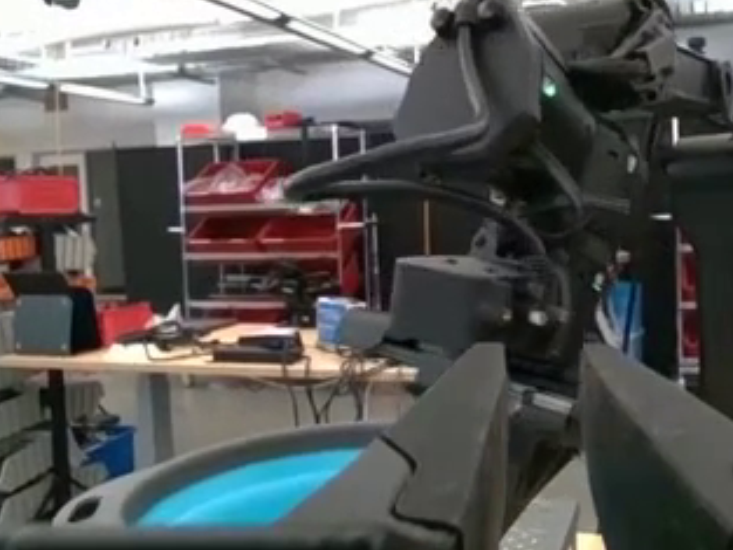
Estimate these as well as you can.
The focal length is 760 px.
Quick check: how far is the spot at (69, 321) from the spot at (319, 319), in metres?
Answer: 0.811
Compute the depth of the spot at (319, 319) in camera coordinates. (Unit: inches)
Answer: 94.1
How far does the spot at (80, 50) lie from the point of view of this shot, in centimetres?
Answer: 531.1
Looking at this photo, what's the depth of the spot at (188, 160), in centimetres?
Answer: 518.9
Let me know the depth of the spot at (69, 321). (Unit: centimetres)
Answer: 256.2
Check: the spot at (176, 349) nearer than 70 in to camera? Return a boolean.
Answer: False
